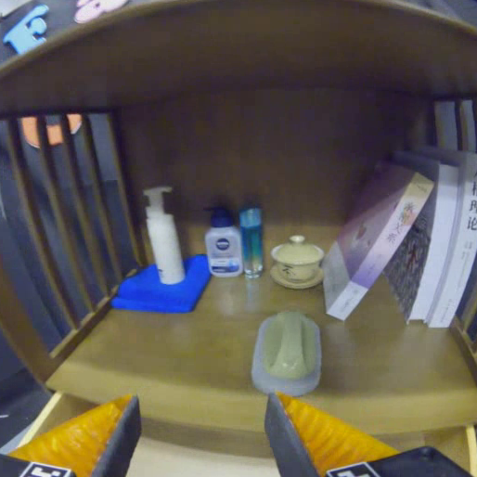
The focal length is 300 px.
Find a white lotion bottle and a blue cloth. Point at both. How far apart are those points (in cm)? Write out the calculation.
White lotion bottle: at (161, 222), depth: about 46.1 cm
Blue cloth: at (144, 296), depth: about 46.5 cm
Difference in the image plane: about 13.7 cm
Depth difference = 46.5 - 46.1 = 0.4 cm
Straight-line distance = sqrt(difference in the image plane^2 + depth difference^2) = sqrt(13.7^2 + 0.4^2) = 13.7 cm
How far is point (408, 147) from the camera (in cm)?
34.1
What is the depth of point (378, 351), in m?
0.31
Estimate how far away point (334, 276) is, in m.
0.42
